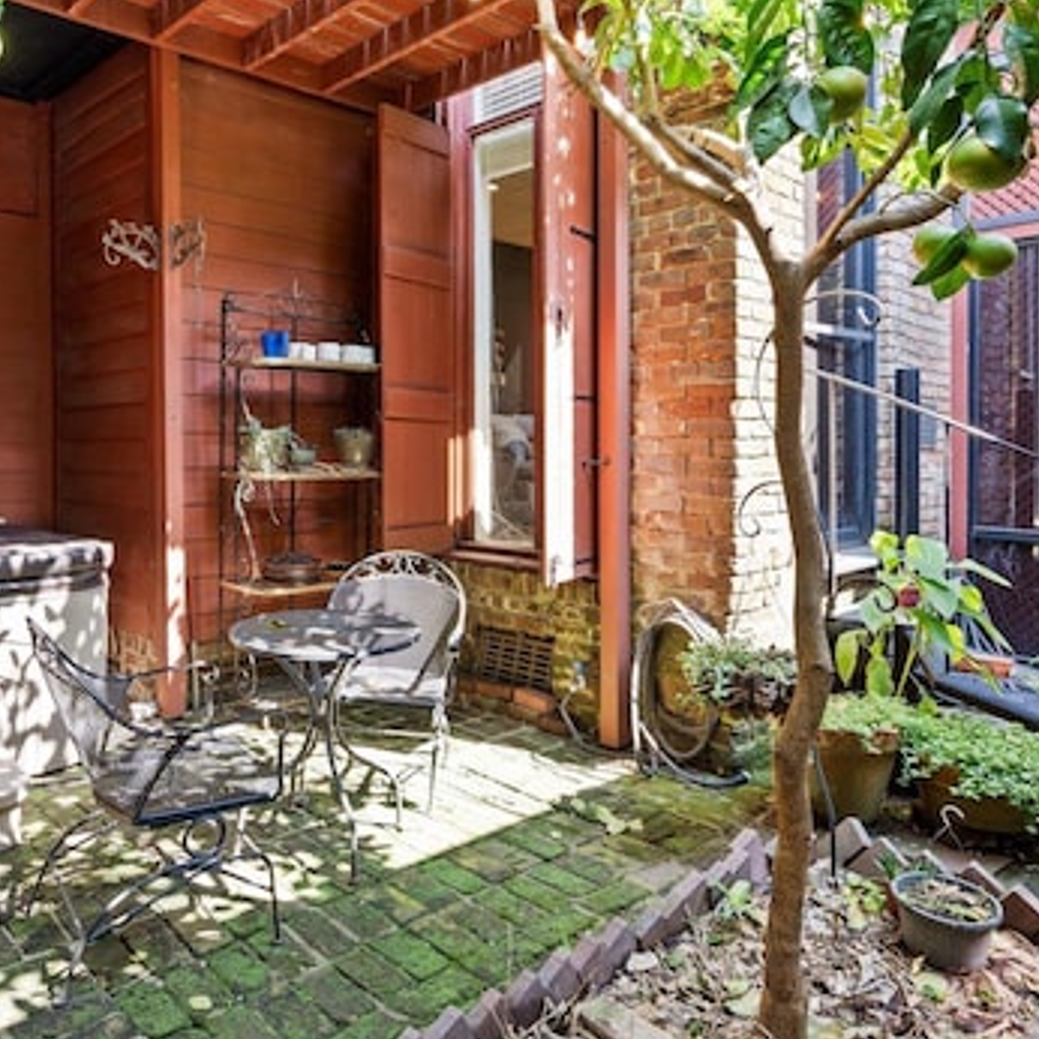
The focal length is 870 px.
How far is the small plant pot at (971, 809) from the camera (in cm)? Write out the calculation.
Edges: (913, 803), (1029, 820)
Physical size: about 37.9 cm
Size in pixels = sqrt((1029 - 913)^2 + (820 - 803)^2) = 117 px
Depth = focal length * physical size / size in pixels = 870 * 37.9 / 117 = 281.8 cm
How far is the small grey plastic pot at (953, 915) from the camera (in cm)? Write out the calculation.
Edges: (896, 917), (1003, 917)
Physical size: about 24.8 cm
Size in pixels = 1003 - 896 = 107 px
Depth = focal length * physical size / size in pixels = 870 * 24.8 / 107 = 201.6 cm
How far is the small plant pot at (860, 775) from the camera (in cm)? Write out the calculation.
Edges: (855, 731), (855, 818)
Physical size: about 29.8 cm
Size in pixels = 818 - 731 = 87 px
Depth = focal length * physical size / size in pixels = 870 * 29.8 / 87 = 298.0 cm
